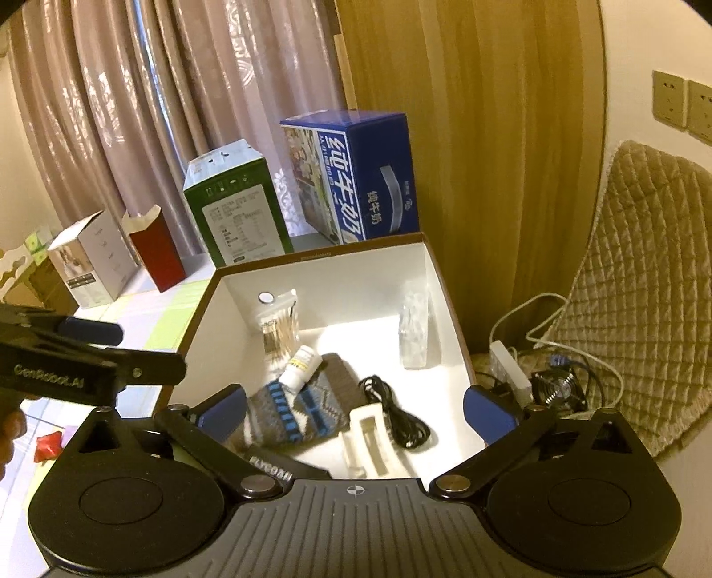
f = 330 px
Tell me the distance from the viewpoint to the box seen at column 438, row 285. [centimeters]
30.1
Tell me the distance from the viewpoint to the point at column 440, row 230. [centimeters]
63.4
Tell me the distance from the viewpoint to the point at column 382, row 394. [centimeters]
32.2
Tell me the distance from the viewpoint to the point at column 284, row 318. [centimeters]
38.6
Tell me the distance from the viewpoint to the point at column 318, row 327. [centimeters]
43.3
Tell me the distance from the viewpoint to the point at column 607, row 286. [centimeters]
50.5
